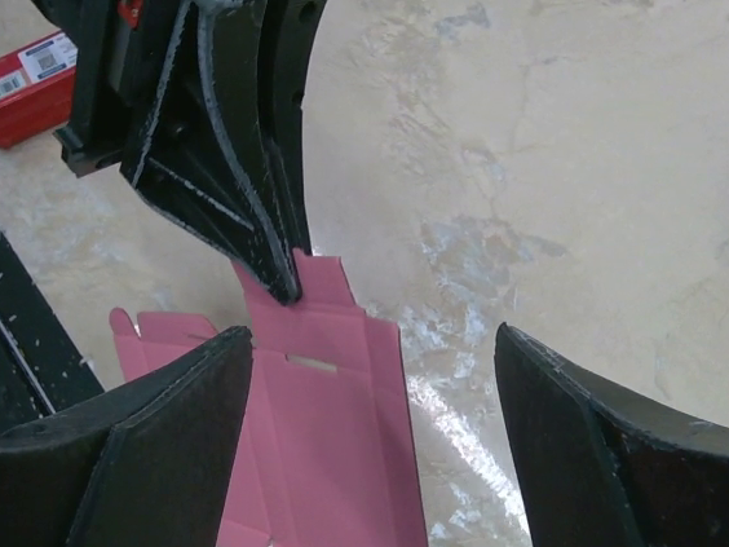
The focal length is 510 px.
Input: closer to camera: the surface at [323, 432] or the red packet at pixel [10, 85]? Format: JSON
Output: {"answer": "surface at [323, 432]"}
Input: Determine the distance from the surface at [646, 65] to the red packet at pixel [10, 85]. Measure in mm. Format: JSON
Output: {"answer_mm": 550}
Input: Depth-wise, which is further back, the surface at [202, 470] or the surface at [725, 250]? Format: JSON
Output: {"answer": "surface at [725, 250]"}
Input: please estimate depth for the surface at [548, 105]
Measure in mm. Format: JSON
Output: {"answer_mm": 447}
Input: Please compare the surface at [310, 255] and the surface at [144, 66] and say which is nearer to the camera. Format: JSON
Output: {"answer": "surface at [144, 66]"}
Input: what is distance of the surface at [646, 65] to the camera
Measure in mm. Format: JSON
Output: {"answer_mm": 462}
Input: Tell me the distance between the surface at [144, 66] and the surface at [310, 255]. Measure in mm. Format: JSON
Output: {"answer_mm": 88}
